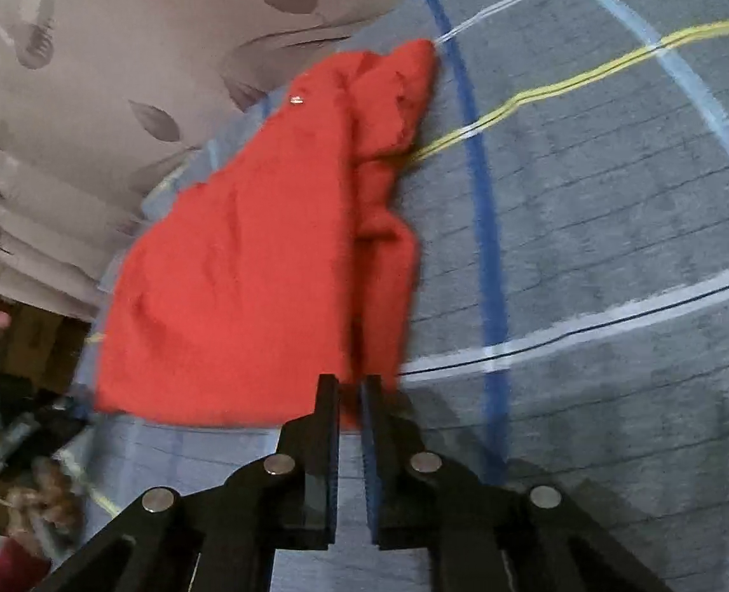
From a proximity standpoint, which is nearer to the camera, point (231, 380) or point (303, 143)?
point (231, 380)

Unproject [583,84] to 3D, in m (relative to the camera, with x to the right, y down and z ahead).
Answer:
(0.099, -0.094, 0.137)

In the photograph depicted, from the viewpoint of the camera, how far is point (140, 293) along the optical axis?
30.5 cm

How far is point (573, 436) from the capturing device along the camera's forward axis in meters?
0.09

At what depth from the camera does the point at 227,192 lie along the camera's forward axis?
24.6 cm

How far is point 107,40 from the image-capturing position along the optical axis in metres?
0.30

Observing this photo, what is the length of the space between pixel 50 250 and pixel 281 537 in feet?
3.13

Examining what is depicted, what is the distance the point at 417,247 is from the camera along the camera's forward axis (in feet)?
0.54

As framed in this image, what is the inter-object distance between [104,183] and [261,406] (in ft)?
1.96

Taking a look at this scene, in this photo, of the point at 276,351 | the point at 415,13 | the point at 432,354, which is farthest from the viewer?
the point at 415,13

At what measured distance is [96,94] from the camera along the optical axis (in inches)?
14.93

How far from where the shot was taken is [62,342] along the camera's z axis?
99.1cm

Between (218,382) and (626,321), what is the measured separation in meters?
0.18

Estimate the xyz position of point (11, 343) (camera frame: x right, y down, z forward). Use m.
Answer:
(-1.093, 0.159, 0.848)

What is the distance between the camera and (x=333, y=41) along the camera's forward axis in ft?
1.07

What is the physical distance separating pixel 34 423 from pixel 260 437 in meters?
0.31

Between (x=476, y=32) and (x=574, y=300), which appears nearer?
(x=574, y=300)

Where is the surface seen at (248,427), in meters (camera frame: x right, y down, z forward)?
(-0.059, 0.068, 0.187)

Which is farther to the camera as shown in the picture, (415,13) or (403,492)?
(415,13)

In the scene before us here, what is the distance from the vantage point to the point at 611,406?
89mm

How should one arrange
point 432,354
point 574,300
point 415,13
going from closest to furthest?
point 574,300 < point 432,354 < point 415,13

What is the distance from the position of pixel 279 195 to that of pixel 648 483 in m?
0.20

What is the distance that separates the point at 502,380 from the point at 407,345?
0.04 meters
